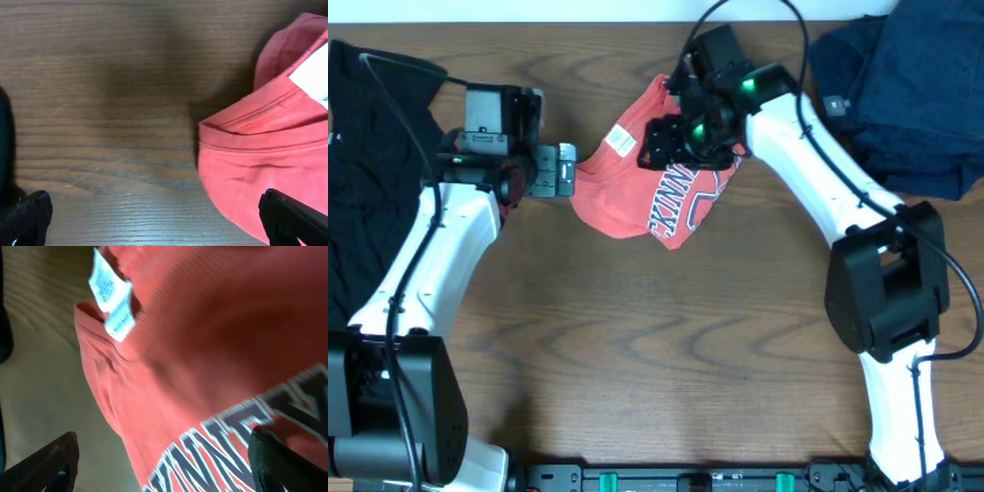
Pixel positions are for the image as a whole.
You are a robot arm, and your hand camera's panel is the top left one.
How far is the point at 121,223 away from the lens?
0.674ft

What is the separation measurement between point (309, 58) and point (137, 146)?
154 mm

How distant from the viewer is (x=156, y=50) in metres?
0.227

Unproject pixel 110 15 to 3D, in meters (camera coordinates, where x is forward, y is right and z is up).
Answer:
(0.232, -0.057, 0.114)

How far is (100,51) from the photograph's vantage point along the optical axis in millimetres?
227

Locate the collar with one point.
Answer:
(277, 136)

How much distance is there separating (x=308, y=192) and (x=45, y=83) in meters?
0.268

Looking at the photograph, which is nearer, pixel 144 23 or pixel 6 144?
pixel 6 144

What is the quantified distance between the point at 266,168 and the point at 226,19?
0.153 meters

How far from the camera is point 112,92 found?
22.1 cm

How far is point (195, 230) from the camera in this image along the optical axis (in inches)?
8.09

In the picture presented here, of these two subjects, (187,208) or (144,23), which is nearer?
(187,208)

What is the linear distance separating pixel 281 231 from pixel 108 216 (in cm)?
16.4

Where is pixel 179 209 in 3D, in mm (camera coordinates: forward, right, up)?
(208, 14, -81)

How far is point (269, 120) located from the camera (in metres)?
0.186

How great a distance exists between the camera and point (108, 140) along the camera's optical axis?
215 mm

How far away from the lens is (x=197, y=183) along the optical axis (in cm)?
21.1
